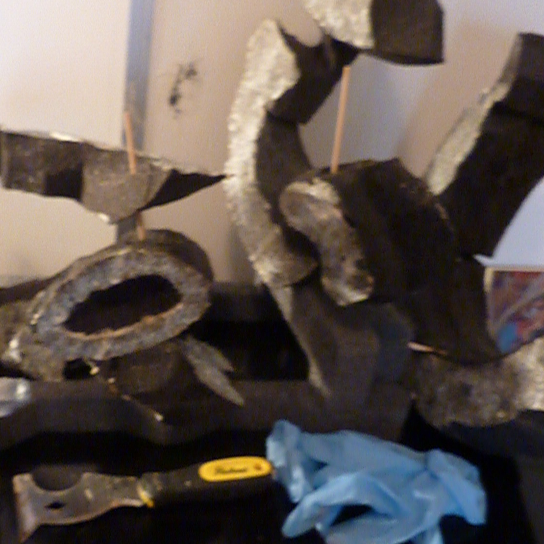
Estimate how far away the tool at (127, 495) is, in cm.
58.7
